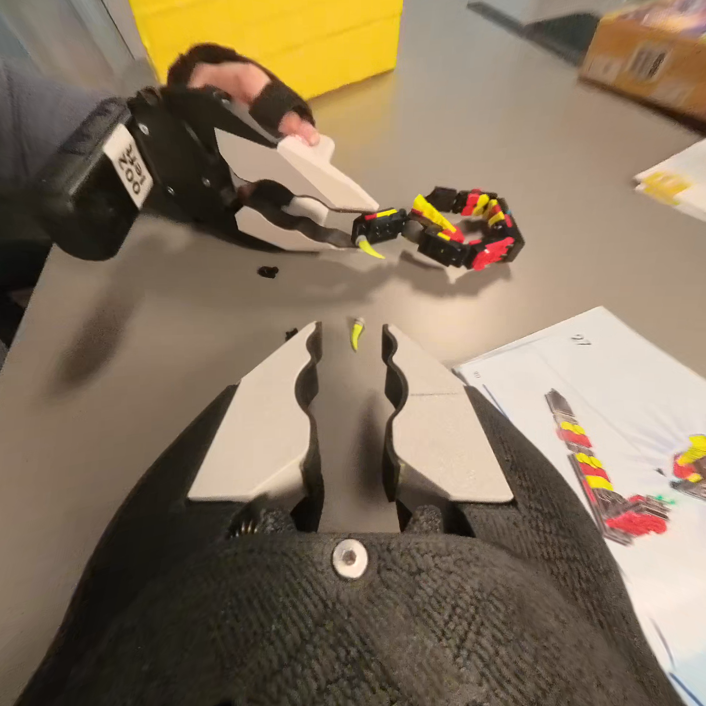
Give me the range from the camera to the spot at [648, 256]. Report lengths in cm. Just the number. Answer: 19.7
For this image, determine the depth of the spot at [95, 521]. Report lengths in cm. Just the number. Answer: 15.2
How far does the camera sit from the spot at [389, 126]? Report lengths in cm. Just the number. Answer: 31.8
